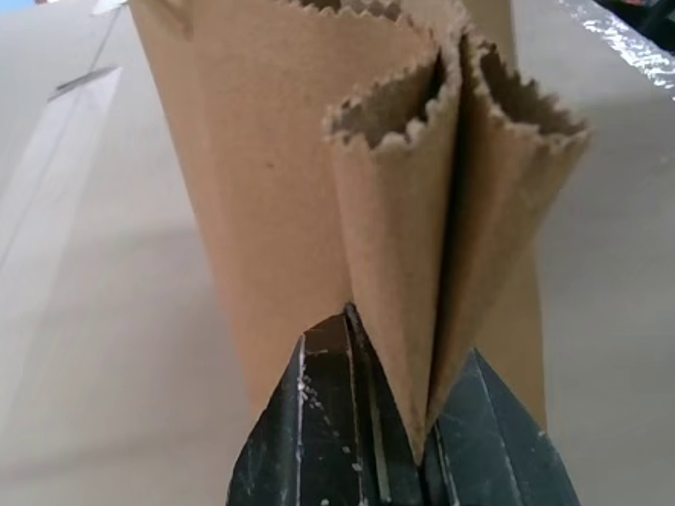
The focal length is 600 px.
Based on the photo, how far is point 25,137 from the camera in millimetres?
423

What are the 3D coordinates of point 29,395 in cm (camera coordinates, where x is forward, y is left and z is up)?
(23.5, 12.4, -5.8)

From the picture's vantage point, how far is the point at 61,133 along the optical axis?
0.416m

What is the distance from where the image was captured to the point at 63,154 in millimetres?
391

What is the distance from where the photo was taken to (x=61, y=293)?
28.1cm

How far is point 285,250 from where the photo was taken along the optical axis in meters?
0.098

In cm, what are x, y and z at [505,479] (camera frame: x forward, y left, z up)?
(5.8, -1.6, -2.2)

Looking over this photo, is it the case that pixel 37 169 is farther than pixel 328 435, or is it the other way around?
pixel 37 169

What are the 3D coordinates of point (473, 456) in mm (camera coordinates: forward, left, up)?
(60, -14, -21)

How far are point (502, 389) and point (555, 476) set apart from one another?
0.012 m

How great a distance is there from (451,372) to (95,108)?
434 millimetres

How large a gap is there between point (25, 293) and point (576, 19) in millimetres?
381

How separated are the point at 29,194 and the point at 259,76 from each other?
1.080ft

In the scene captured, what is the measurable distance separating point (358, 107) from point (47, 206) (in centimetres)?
33.2

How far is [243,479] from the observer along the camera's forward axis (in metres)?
0.061

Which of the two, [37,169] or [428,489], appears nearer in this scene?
[428,489]

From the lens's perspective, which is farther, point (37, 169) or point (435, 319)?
point (37, 169)

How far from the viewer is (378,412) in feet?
0.214

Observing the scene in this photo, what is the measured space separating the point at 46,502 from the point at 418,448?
0.183 metres

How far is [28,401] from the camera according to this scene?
23.3 centimetres

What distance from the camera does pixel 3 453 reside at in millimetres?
215
